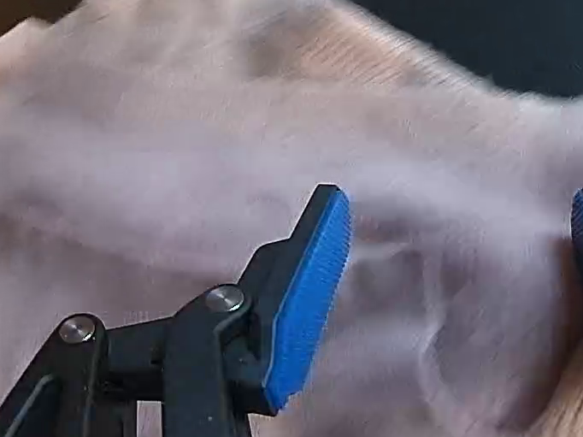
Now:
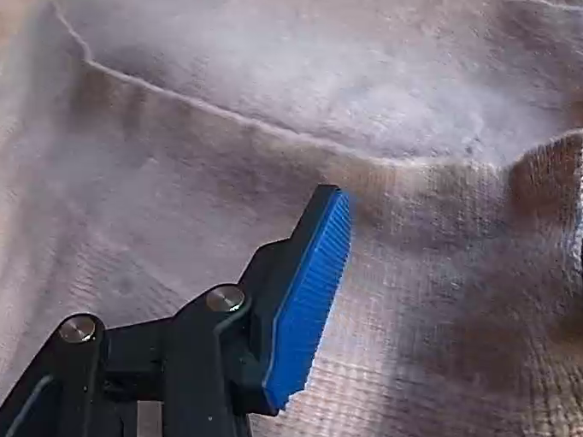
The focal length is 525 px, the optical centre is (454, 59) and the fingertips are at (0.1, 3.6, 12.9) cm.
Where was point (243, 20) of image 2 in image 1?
[123, 143]
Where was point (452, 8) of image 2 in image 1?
[301, 107]
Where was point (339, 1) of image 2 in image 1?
[203, 113]
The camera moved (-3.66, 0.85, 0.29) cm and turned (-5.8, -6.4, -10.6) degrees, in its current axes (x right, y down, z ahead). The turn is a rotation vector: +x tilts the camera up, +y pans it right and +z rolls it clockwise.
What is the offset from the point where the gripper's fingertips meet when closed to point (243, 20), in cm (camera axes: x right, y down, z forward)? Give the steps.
Match in image 1: (123, 143)
Lens distortion: too large to triangulate
Depth by eye ≈ 20.6 cm
Right of the camera ≈ -8.8 cm
Down from the camera ≈ -1.6 cm
From the fingertips = (right, down, depth) - fingertips = (-8.8, -1.6, 20.6) - (0.1, 3.6, 12.9) = (-8.9, -5.2, 7.7) cm
Would closing now pinch that exact spot? no
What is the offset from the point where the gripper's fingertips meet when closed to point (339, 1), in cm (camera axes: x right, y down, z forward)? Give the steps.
Match in image 1: (203, 113)
Lens distortion: too large to triangulate
Depth by eye ≈ 20.4 cm
Right of the camera = (x - centre x) * depth / focal length = (339 - 454) * 20.4 / 525 = -4.5 cm
Down from the camera = (y - centre y) * depth / focal length = (1 - 59) * 20.4 / 525 = -2.3 cm
From the fingertips = (right, down, depth) - fingertips = (-4.5, -2.3, 20.4) - (0.1, 3.6, 12.9) = (-4.6, -5.9, 7.5) cm
Would closing now pinch that exact spot? no
